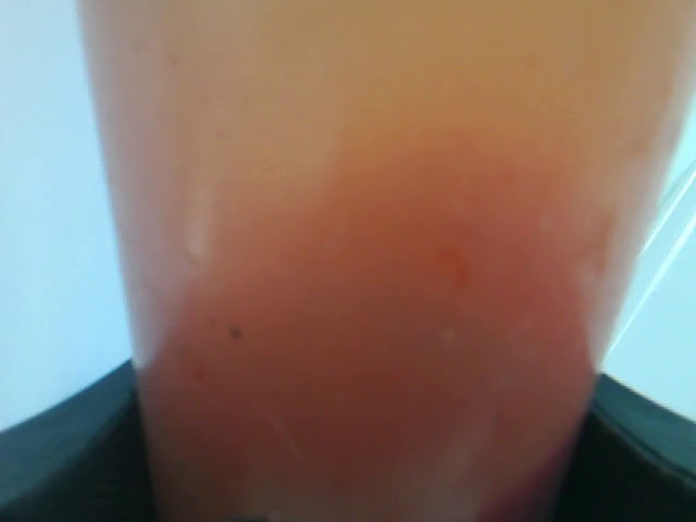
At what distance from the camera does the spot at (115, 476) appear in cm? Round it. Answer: 8
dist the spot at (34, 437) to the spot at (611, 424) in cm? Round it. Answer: 8
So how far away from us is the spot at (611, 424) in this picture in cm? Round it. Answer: 8
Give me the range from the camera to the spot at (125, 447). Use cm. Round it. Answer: 8
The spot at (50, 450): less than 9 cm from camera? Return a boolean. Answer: True
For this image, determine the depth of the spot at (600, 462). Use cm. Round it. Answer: 8
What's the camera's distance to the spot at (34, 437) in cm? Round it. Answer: 7
